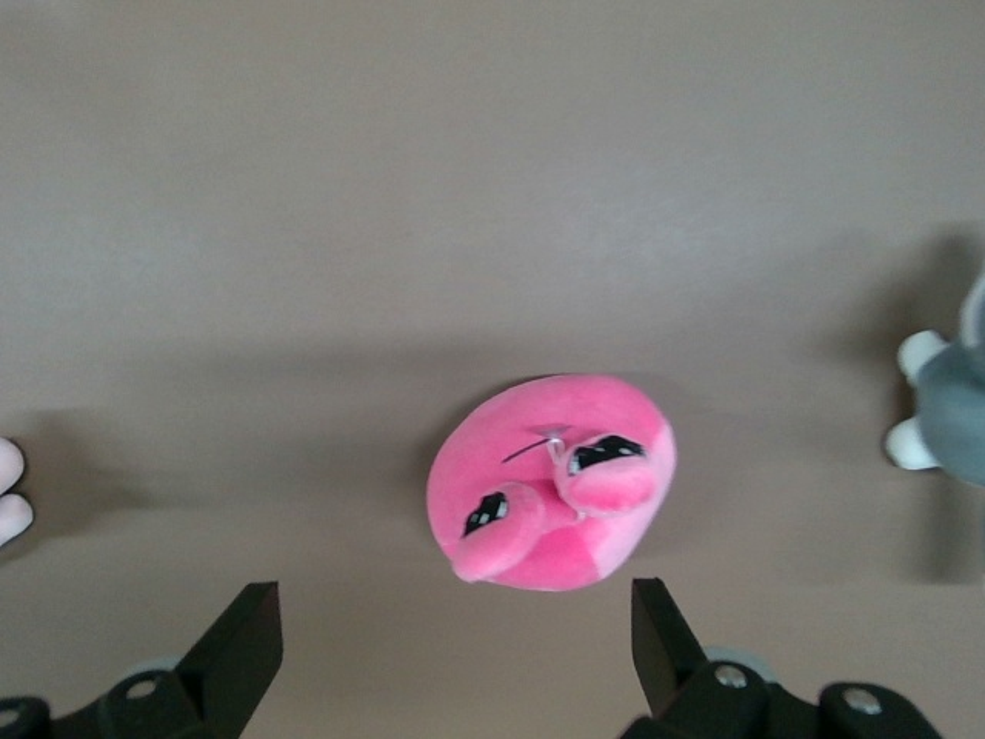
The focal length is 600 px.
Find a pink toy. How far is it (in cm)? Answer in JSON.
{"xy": [548, 484], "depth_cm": 36.3}
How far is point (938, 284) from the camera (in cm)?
46.4
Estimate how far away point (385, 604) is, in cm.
54.1
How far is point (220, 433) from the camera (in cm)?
52.9
